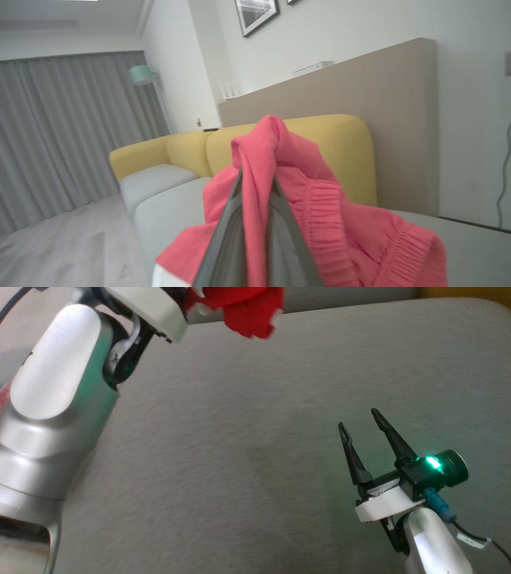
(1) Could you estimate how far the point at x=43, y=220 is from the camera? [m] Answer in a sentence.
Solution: The distance between the lens and the point at x=43, y=220 is 2.38 m.
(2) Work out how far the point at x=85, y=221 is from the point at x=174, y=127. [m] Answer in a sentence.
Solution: The point at x=174, y=127 lies at a distance from the point at x=85, y=221 of about 1.63 m.
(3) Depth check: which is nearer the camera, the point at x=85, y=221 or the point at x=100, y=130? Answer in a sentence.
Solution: Depth-wise, of the point at x=85, y=221 and the point at x=100, y=130, the nearer is the point at x=85, y=221.
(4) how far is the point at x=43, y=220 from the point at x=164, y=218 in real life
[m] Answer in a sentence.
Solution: The 3D distance between the point at x=164, y=218 and the point at x=43, y=220 comes to 2.79 m.
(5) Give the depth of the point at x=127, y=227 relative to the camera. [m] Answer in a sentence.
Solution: Relative to the camera, the point at x=127, y=227 sits at a depth of 1.73 m.
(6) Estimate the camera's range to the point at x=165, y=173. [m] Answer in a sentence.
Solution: The photo places the point at x=165, y=173 at a depth of 1.86 m.
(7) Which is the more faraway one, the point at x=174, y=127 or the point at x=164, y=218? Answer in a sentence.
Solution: Looking at the point at x=174, y=127 and the point at x=164, y=218, the one further back is the point at x=174, y=127.
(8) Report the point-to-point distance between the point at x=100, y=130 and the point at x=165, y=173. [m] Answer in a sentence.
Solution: The real-world distance between the point at x=100, y=130 and the point at x=165, y=173 is approximately 1.78 m.
